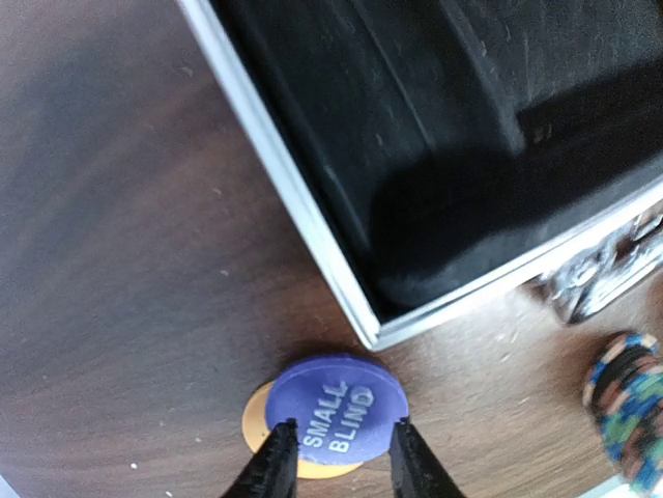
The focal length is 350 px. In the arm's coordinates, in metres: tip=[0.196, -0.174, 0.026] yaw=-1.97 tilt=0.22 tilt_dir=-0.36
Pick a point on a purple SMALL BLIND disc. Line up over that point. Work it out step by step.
Purple SMALL BLIND disc: at (346, 404)
Where the gripper would land: (344, 436)
Offset right in the picture ≈ 0.001 m
Offset up in the picture ≈ 0.010 m
Picture right, in the arm's axes = (cos(yaw), sin(yaw)) = (cos(-1.97), sin(-1.97)) = (-0.389, -0.921)
Picture up, in the arm's axes = (-sin(yaw), cos(yaw)) = (0.921, -0.389)
Move = offset right × picture right + offset up × picture up = 0.001 × (-0.389, -0.921) + 0.010 × (0.921, -0.389) = (0.009, -0.005) m
Target = tip + move = (0.196, -0.174) + (0.009, -0.005) = (0.205, -0.179) m
Distance to move = √(0.009² + (-0.005)²) = 0.010 m
Already lined up (within 0.02 m)? 0.010 < 0.02, so yes
